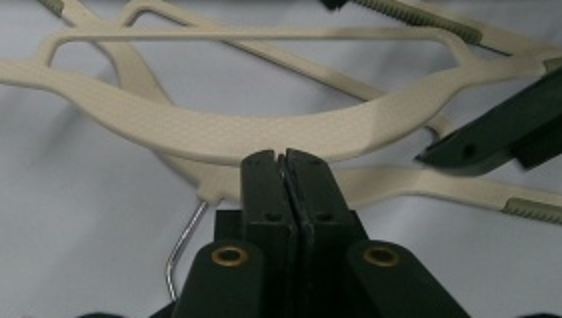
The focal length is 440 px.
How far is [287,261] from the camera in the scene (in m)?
0.074

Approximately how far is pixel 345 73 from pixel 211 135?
4.01 inches

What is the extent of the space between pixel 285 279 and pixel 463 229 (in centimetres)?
11.3

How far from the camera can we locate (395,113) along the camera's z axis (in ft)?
0.392

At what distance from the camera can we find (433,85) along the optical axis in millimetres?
130

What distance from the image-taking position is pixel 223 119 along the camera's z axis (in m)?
0.108

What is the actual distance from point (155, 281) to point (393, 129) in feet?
0.303

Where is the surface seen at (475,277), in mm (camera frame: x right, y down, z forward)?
(68, 42, 160)

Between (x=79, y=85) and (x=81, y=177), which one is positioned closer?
(x=79, y=85)

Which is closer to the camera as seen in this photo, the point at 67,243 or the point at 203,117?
the point at 203,117

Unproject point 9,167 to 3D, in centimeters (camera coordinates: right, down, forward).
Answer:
(-10.4, 0.3, 15.6)

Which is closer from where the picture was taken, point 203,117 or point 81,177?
point 203,117

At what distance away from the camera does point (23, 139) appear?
0.161 meters

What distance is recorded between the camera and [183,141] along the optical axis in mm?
104

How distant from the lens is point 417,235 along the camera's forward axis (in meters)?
0.164

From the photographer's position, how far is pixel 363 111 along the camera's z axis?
117 millimetres
